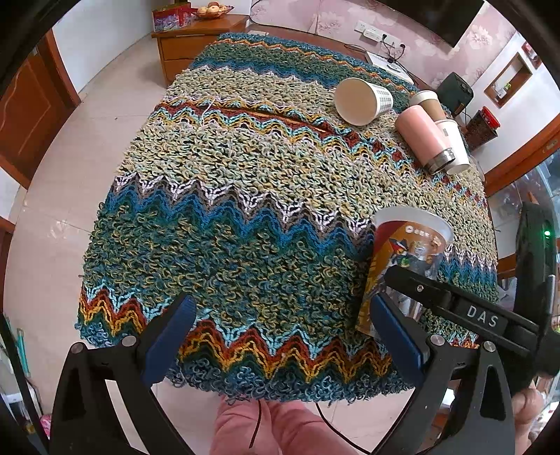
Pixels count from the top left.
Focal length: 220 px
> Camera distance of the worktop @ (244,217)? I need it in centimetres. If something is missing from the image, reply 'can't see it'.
21.4 cm.
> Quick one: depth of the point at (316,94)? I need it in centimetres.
29.0 cm.
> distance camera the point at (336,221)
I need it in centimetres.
22.9 cm.
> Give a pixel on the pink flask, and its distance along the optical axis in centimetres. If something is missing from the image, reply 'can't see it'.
(422,138), 25.1 cm
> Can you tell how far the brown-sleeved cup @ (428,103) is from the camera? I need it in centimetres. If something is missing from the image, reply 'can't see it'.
28.2 cm.
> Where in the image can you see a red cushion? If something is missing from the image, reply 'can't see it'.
can't see it
